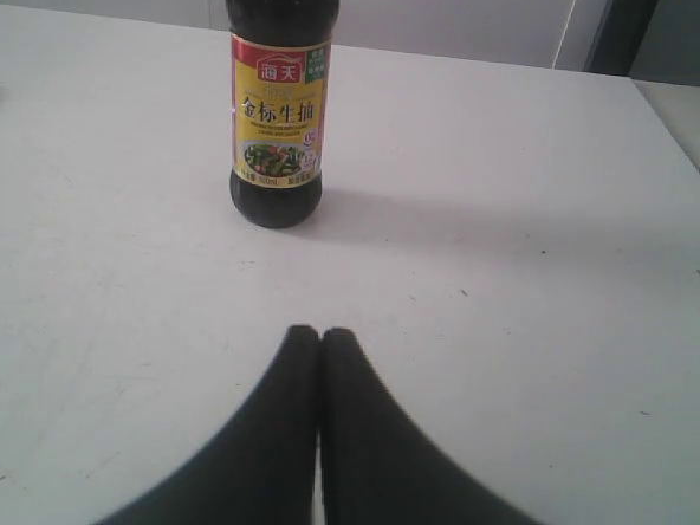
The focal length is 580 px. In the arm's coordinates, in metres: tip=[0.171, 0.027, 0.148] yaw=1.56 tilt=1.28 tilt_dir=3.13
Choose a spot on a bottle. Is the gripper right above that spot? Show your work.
Bottle: pixel (278, 101)
Where the gripper would land: below the picture
Offset right in the picture ≈ -0.021 m
Offset up in the picture ≈ 0.235 m
Picture right, in the arm's axes = (cos(yaw), sin(yaw)) = (cos(1.56), sin(1.56)) = (0.011, 1.000)
Picture up, in the arm's axes = (-sin(yaw), cos(yaw)) = (-1.000, 0.011)
Move = offset right × picture right + offset up × picture up = -0.021 × (0.011, 1.000) + 0.235 × (-1.000, 0.011) = (-0.235, -0.018) m
Goal = tip + move = (0.171, 0.027) + (-0.235, -0.018) = (-0.064, 0.009) m
Distance to move = √((-0.235)² + (-0.018)²) = 0.236 m
Lined up (within 0.02 m)? 0.236 ≥ 0.02, so no
